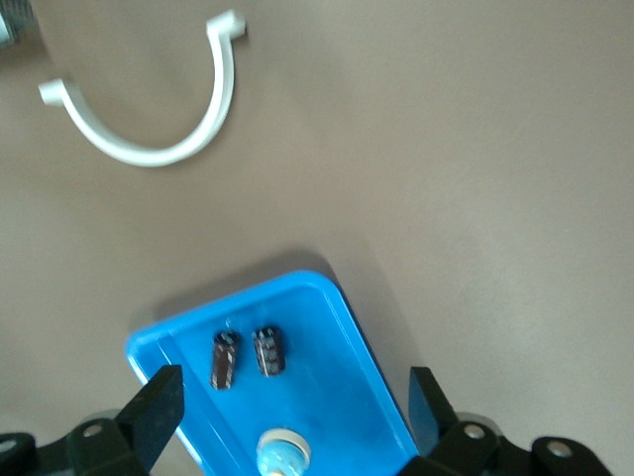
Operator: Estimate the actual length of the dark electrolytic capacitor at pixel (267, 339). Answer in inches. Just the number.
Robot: 2.0
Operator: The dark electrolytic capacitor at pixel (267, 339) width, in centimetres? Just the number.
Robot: 2.9
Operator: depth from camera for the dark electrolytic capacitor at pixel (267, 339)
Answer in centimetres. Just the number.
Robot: 39.5
